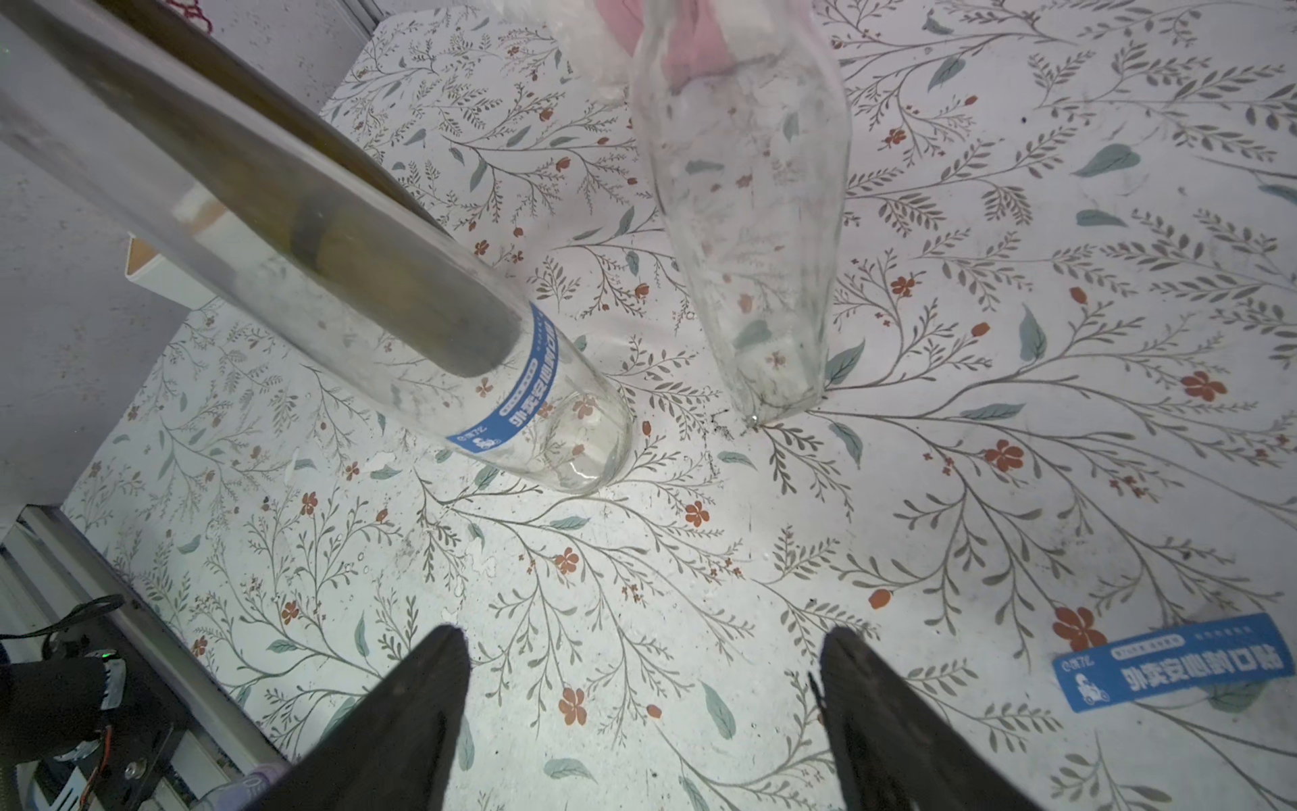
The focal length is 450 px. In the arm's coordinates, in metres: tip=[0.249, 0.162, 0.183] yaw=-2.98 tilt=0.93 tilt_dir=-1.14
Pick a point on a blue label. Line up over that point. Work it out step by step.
Blue label: pixel (1182, 646)
Where the gripper would land: (753, 632)
Gap right in the picture ≈ 0.180 m
Gap up in the picture ≈ -0.001 m
Picture right, in the arm's axes = (cos(yaw), sin(yaw)) = (cos(-2.98), sin(-2.98)) = (-0.987, -0.161)
Picture up, in the arm's axes = (-sin(yaw), cos(yaw)) = (0.161, -0.987)
Move = gap right × picture right + gap up × picture up = 0.180 × (-0.987, -0.161) + (-0.001) × (0.161, -0.987) = (-0.178, -0.028) m
New position = tip + move = (0.249, 0.162) + (-0.178, -0.028) = (0.071, 0.134) m
Length of the move = √((-0.178)² + (-0.028)²) = 0.180 m
Lined up before moving (within 0.02 m)? 0.180 ≥ 0.02, so no
